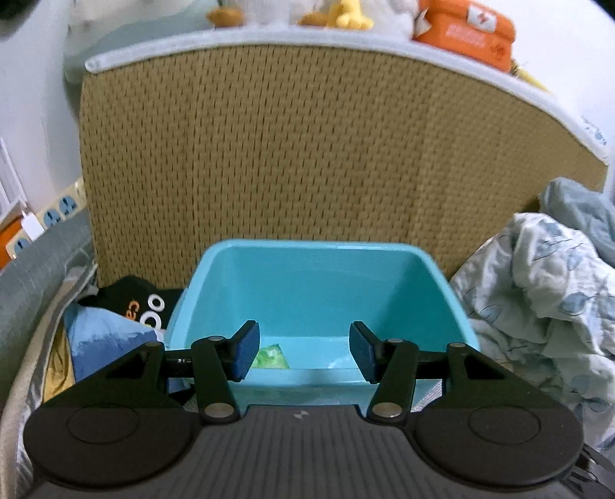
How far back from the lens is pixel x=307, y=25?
Roughly 319 millimetres from the viewpoint.

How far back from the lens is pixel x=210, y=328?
Roughly 278 millimetres from the viewpoint.

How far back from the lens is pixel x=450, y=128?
Roughly 366 millimetres from the viewpoint.

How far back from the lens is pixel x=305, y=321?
Roughly 388 millimetres from the viewpoint.

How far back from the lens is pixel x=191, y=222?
Roughly 402 millimetres from the viewpoint.

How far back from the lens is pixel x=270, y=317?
Roughly 380 millimetres from the viewpoint.

